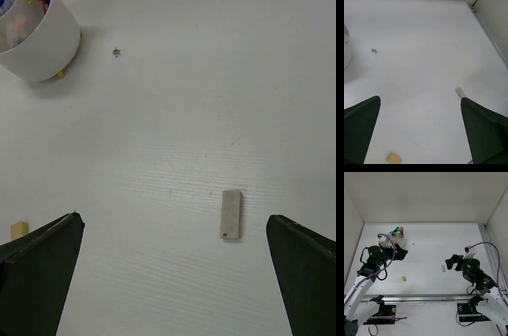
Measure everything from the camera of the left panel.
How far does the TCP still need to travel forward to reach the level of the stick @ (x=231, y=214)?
around 11.4 cm

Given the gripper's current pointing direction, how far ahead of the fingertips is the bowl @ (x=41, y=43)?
around 38.1 cm

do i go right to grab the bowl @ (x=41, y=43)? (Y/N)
N

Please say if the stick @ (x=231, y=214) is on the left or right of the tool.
right

